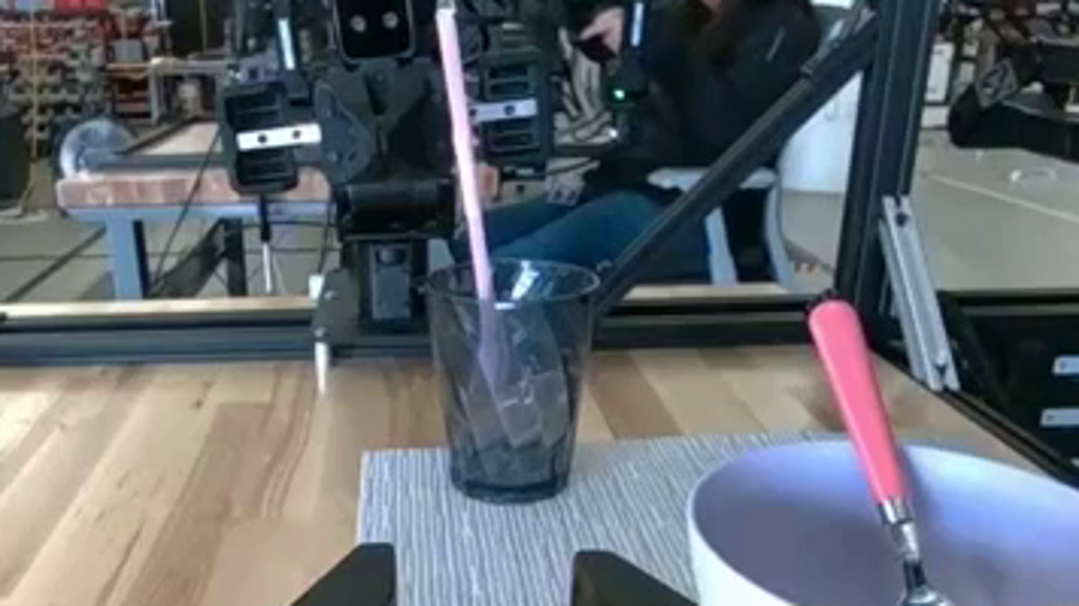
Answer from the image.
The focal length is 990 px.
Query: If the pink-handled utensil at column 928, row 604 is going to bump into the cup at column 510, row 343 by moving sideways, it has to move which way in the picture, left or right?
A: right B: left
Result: B
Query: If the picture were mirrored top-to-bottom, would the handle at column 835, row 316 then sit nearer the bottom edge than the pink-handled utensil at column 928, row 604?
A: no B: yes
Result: B
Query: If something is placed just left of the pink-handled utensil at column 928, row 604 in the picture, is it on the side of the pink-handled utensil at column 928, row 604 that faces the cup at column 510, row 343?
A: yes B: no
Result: A
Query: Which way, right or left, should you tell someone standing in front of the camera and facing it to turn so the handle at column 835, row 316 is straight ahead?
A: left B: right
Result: A
